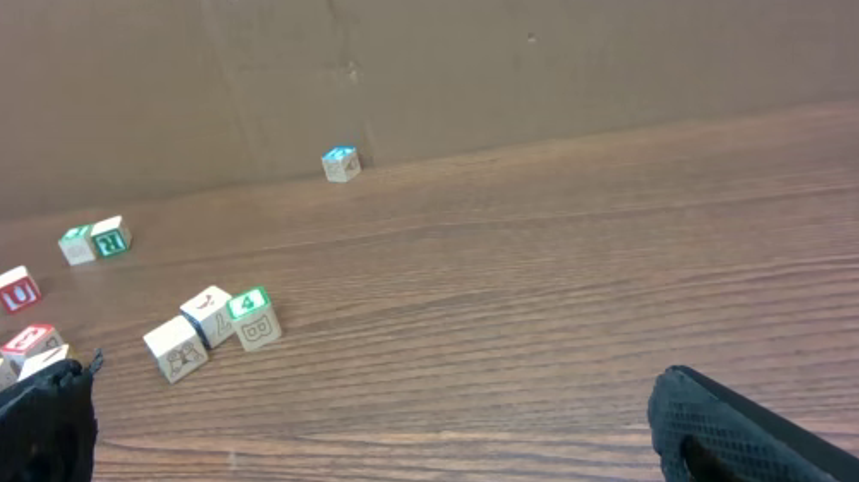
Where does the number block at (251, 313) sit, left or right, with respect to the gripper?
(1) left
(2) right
(1)
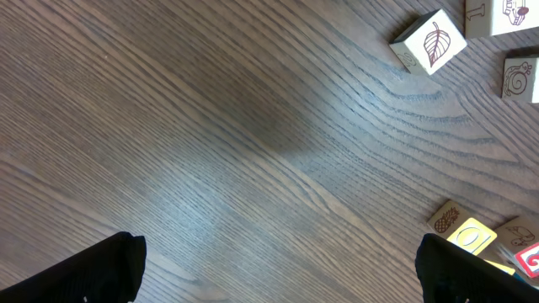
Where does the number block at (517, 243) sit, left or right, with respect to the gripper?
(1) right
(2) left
(1)
